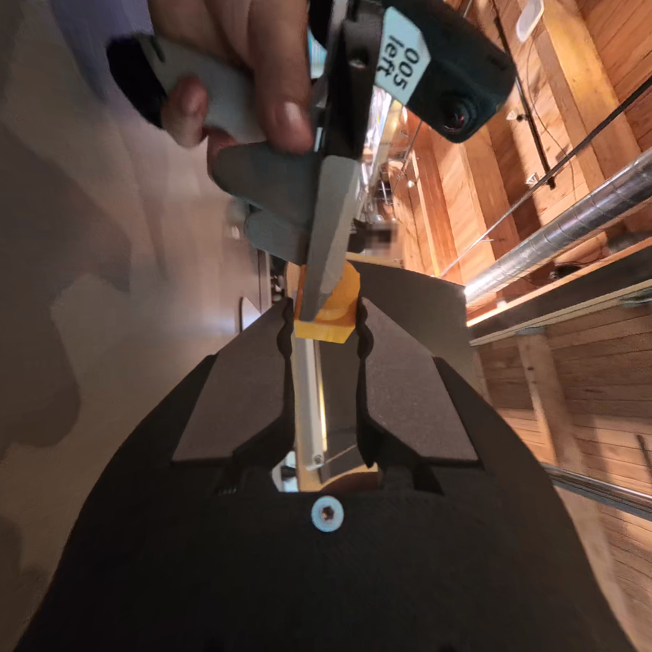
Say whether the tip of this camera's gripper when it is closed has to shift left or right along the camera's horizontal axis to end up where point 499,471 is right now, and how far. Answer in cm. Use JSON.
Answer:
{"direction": "right", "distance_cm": 3.9}

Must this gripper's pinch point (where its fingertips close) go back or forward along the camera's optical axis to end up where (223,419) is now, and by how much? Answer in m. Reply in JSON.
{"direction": "back", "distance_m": 0.081}

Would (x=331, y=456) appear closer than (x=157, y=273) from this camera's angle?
No

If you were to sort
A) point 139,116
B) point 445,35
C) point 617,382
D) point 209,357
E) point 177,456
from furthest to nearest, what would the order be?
point 617,382
point 139,116
point 445,35
point 209,357
point 177,456

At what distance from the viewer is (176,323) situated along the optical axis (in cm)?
19.3

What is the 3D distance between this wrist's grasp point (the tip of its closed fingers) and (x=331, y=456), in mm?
257

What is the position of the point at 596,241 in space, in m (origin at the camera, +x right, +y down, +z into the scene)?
(2.303, -0.722, 2.332)

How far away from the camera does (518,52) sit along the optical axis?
306.9 centimetres

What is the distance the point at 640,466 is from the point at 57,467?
141.21 inches

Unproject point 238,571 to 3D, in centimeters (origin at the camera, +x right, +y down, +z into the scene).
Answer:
(-1.4, 3.8, 4.3)

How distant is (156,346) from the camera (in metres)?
0.17

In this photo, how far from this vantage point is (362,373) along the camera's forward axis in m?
0.09

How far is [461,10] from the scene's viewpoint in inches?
148.76

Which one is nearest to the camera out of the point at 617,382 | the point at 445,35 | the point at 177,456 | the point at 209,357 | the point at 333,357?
the point at 177,456

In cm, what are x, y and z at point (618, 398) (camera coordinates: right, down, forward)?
(251.9, 62.5, 235.8)

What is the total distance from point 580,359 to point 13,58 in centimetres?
365.8

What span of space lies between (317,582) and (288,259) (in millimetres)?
179

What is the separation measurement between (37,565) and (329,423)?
0.28 m

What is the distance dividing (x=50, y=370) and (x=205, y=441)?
0.08 metres

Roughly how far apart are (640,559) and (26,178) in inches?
158.87

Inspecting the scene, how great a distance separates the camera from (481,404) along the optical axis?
0.250 ft

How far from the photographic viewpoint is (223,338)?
0.30 m

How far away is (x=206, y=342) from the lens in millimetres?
248

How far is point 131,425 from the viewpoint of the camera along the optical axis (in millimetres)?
137

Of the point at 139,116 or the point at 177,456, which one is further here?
the point at 139,116

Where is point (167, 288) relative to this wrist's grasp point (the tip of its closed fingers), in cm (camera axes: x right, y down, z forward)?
(-10.6, -1.0, 3.1)

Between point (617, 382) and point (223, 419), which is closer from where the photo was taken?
point (223, 419)
